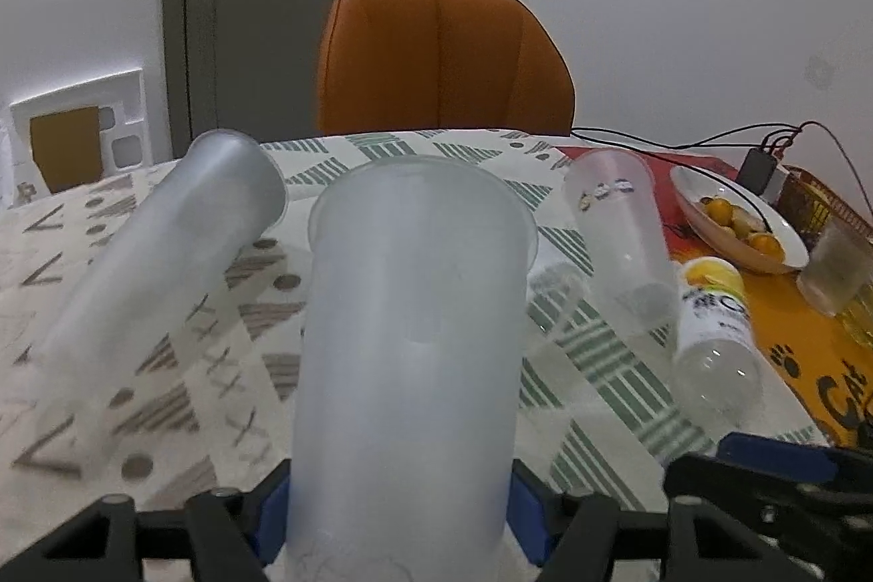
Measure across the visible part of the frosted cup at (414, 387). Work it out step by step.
Actual span ≈ 5.8 cm
Opposite edges: (300, 378), (517, 396)
Apparent span = √((517 − 300)² + (396 − 378)²) = 218 px
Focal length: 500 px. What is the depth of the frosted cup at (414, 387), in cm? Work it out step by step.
Distance from the camera = focal length × actual span / apparent span = 500 × 5.8 / 218 = 13.3 cm
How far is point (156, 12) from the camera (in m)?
1.093
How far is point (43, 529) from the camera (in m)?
0.184
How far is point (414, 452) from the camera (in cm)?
11.7
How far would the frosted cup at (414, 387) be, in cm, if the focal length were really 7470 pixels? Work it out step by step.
Distance from the camera = focal length × actual span / apparent span = 7470 × 5.8 / 218 = 198.7 cm
